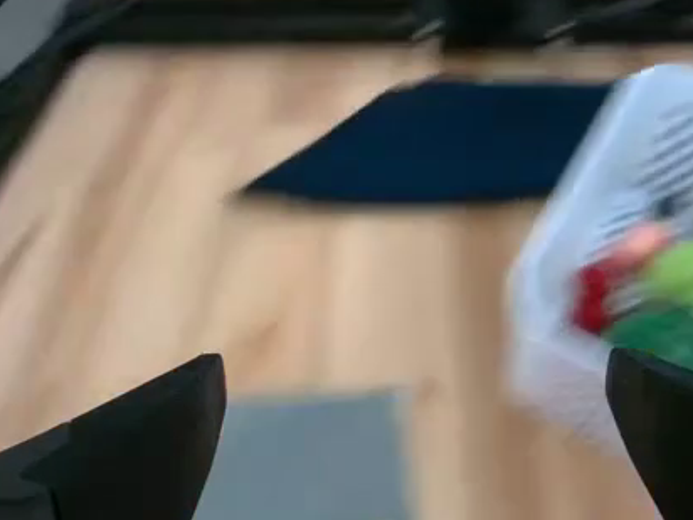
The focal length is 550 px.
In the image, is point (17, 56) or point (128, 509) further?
point (17, 56)

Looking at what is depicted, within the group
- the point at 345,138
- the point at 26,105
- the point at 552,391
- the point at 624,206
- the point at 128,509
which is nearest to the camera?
the point at 128,509

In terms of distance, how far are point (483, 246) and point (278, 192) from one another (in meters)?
0.139

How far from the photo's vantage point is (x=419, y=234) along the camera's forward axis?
1.118 ft

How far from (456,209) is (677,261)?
0.131m

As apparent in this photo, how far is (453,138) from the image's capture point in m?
0.387

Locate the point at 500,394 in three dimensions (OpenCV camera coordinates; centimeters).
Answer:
(7.8, 6.8, 27.1)

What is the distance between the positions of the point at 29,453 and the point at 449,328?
0.822 ft

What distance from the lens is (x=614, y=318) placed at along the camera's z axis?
276 millimetres

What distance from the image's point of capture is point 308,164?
38.0cm

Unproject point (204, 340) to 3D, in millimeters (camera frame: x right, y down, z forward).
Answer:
(-78, 45, 302)

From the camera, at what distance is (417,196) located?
354 millimetres

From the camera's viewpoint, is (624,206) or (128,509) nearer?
(128,509)

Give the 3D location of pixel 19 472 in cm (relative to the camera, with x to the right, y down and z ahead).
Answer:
(-3.6, 2.4, 6.1)

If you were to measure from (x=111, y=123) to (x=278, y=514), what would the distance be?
1.072 feet

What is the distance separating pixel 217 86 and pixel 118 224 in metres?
0.155

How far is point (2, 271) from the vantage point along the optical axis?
34.2 cm

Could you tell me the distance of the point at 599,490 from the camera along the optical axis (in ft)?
0.782

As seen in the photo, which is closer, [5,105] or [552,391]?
[552,391]

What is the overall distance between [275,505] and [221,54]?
38.3 cm

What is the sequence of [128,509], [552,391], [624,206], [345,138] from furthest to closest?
1. [345,138]
2. [624,206]
3. [552,391]
4. [128,509]

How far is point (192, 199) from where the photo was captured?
37.3cm

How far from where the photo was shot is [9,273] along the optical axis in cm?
34.0
